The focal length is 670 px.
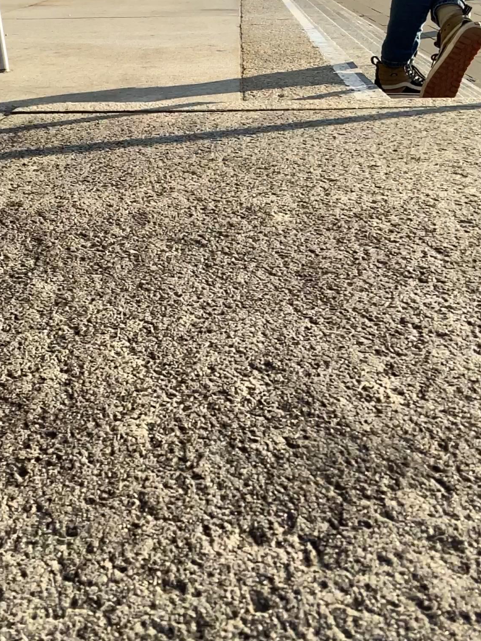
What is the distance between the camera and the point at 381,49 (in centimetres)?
208

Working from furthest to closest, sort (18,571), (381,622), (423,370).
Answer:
(423,370) → (18,571) → (381,622)

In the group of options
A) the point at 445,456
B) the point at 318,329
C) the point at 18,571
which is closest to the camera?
the point at 18,571

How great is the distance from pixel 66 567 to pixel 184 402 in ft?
0.52

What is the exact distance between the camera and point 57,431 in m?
0.46

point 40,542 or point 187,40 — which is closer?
point 40,542

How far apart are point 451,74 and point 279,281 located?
4.97 feet

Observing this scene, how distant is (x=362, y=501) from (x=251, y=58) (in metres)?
2.12

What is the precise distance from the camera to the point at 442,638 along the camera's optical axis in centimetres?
33

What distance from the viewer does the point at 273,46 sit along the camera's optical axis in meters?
2.57

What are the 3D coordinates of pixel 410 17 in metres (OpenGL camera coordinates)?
(0.51, 0.90, -2.04)

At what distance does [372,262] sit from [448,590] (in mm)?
392

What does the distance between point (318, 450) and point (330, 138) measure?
0.81 metres

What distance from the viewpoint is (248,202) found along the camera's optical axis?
0.84 metres

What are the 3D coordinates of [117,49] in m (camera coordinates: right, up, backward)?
(-0.45, 1.00, -2.49)

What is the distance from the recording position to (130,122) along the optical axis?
1.33 metres

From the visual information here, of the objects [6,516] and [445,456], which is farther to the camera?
[445,456]

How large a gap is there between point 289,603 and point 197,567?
0.18 ft

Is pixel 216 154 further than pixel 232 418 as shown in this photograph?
Yes

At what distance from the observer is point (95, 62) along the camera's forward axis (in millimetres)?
2238

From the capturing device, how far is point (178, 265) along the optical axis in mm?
685

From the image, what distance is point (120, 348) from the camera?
0.56 metres

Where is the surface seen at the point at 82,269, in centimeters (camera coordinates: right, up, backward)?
(-16, 5, -68)
